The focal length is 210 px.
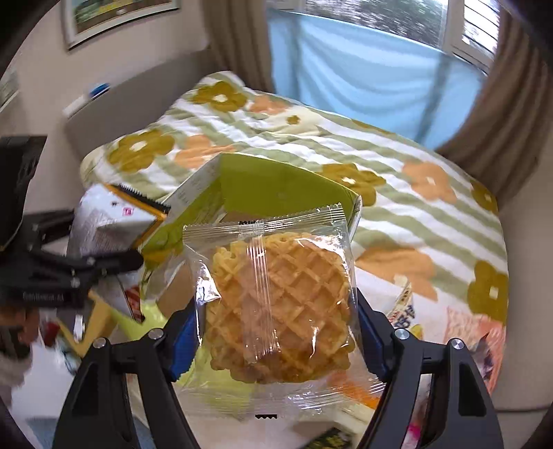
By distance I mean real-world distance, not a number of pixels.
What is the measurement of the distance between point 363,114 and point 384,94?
0.756ft

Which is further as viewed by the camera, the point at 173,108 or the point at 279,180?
the point at 173,108

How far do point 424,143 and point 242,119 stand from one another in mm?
1223

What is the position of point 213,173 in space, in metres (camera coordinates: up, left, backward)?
(0.112, 0.117, -0.364)

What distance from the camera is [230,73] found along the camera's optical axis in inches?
44.69

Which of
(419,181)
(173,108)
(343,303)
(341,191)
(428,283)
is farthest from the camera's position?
(173,108)

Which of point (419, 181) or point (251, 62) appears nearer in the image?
point (419, 181)

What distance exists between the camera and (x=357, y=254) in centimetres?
59.7

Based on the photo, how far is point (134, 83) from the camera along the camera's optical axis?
2.631ft

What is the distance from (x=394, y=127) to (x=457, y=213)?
81.7 centimetres

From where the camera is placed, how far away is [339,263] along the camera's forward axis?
0.332 feet

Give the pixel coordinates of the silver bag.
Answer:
(107, 221)

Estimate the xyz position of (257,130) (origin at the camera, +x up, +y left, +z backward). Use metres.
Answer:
(0.532, 0.101, -0.987)

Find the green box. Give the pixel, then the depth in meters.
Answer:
(277, 187), 0.366 meters

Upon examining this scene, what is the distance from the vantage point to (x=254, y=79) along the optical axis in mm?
1227

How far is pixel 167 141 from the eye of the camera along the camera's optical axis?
84.6 cm

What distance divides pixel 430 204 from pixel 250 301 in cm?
90.1

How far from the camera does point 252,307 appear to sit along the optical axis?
9.5cm

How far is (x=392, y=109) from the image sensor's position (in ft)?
3.555
